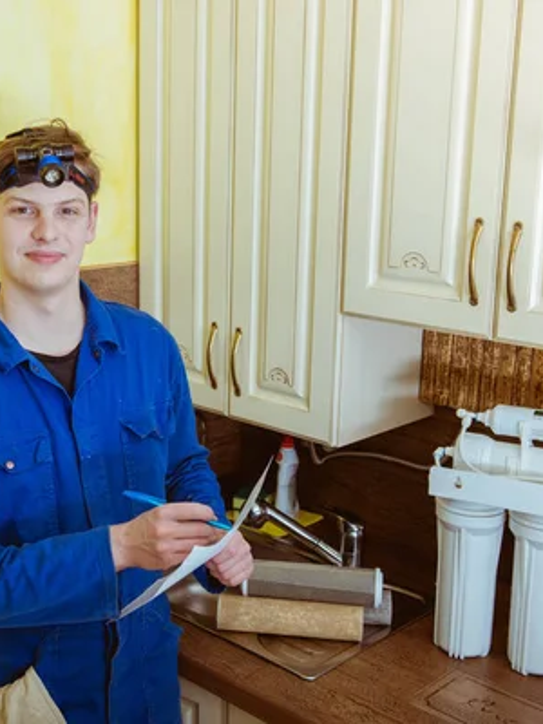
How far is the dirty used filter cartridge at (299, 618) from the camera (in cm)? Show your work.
Edge pixels: (216, 611), (364, 624)
Physical size ≈ 28.3 cm
Size in pixels = √((364 − 216)² + (624 − 611)²) = 149 px
Focal length ≈ 980 px
Depth = focal length × physical size ÷ size in pixels = 980 × 28.3 ÷ 149 = 186.1 cm
